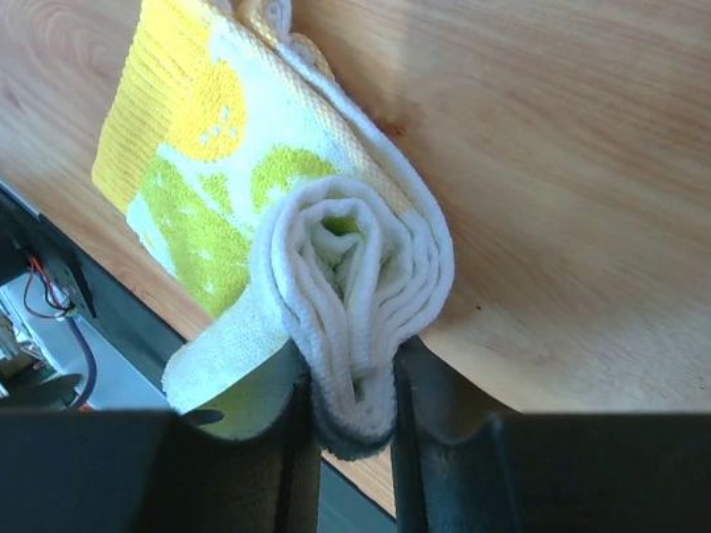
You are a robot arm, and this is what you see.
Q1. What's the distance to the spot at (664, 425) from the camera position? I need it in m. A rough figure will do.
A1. 0.03 m.

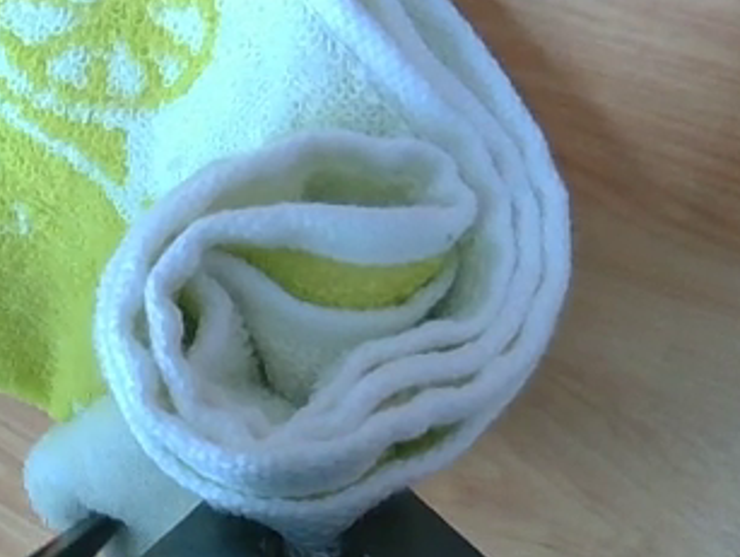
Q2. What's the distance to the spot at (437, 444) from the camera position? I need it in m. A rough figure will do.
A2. 0.11 m.

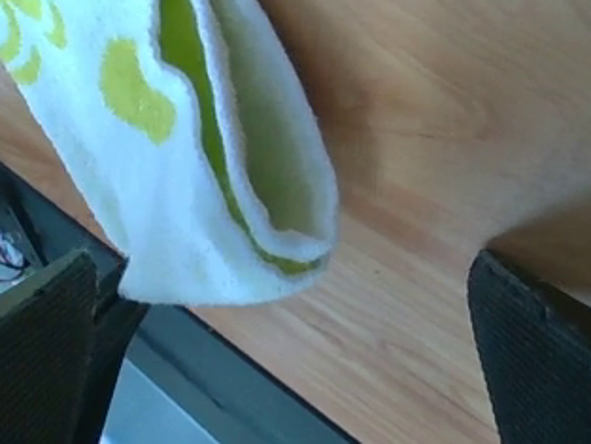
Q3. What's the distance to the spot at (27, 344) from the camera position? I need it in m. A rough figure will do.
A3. 0.11 m.

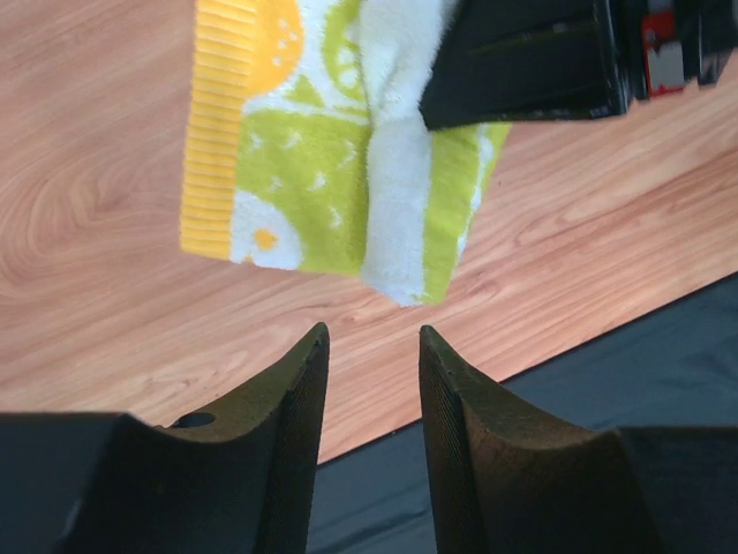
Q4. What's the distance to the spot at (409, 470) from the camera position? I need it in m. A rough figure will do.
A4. 0.26 m.

